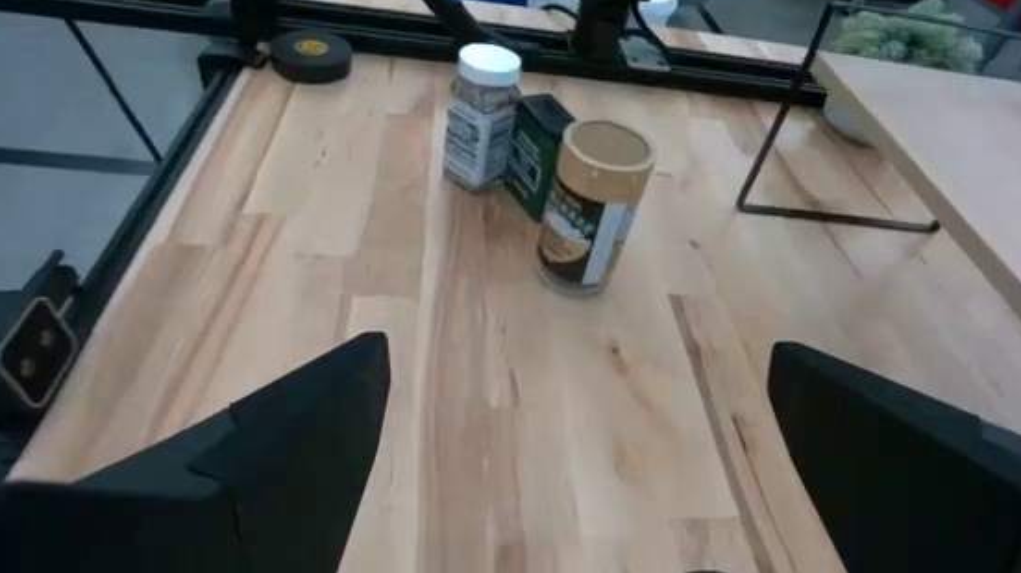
Prompt: If the gripper fingers can only open to 0.08 m, is the tan cylinder too wide to fit between them?
Options: No | Yes
Response: No

Prompt: Is the white-lidded jar too wide to grasp if the fingers open to 0.02 m?
Options: No | Yes
Response: Yes

Prompt: Express, in the camera's frame, the shift needed to bring the white-lidded jar located at x=483, y=89 to the location of the tan cylinder located at x=607, y=154: left/right, up/down, forward/back.
Options: left 0.081 m / up 0.056 m / back 0.055 m | right 0.081 m / down 0.056 m / back 0.055 m | right 0.081 m / up 0.056 m / back 0.055 m | left 0.081 m / down 0.056 m / back 0.055 m
Response: right 0.081 m / down 0.056 m / back 0.055 m

